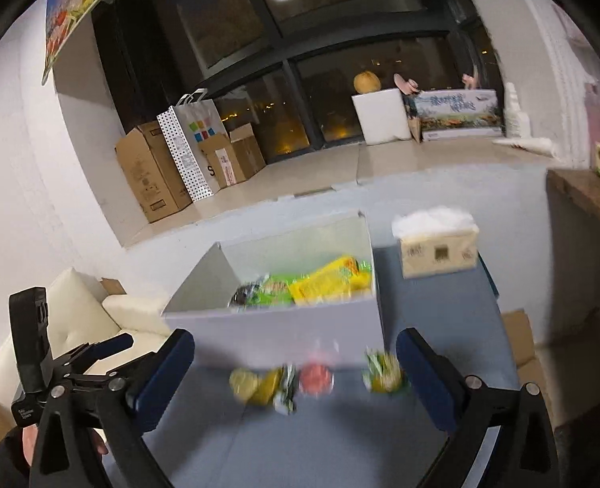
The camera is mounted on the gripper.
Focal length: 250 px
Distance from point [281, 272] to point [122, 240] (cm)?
Around 77.5 cm.
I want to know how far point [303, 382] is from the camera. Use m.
Around 0.257 m.
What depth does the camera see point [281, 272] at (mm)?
Around 463 mm.
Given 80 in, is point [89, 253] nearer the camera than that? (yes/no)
Yes.
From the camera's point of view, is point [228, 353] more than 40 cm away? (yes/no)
No.
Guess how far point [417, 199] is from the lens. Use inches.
Around 17.9 in.
